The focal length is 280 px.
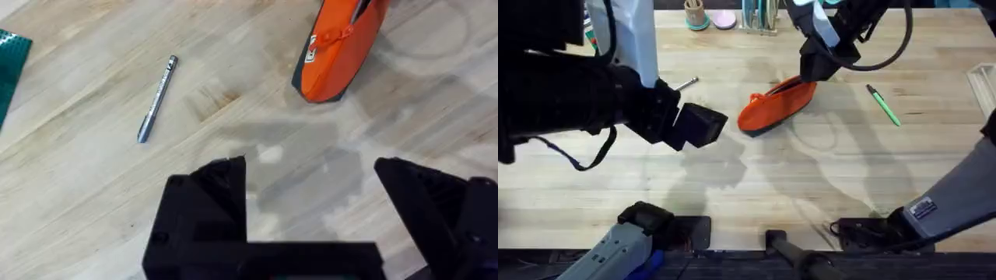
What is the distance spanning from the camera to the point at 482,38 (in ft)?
1.357

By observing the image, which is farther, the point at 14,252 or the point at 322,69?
the point at 14,252

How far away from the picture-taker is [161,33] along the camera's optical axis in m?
0.442

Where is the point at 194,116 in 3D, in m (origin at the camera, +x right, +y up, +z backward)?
(-0.080, 0.041, -0.436)

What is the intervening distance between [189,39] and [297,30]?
16.5 cm

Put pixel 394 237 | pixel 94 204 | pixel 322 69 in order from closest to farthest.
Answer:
pixel 322 69, pixel 394 237, pixel 94 204

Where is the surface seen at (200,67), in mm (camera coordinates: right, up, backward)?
(-72, 117, -437)

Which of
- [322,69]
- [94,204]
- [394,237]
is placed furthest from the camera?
[94,204]

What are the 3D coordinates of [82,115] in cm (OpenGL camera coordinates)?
(-25.9, 4.3, -44.7)

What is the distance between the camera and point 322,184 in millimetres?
423

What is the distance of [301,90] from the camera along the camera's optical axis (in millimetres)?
405

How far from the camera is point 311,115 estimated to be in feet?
1.398

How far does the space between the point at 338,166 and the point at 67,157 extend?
420 mm

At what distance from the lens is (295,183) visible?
0.426 meters

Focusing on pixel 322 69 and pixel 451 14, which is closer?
pixel 322 69

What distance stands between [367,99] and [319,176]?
0.447 ft

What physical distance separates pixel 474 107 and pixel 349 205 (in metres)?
0.229

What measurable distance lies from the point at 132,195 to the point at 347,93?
36.3 centimetres

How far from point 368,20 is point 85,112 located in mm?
425

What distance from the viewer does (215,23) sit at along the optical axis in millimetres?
437

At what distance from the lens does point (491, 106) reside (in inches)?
16.18

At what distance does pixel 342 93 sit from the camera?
41.1 cm
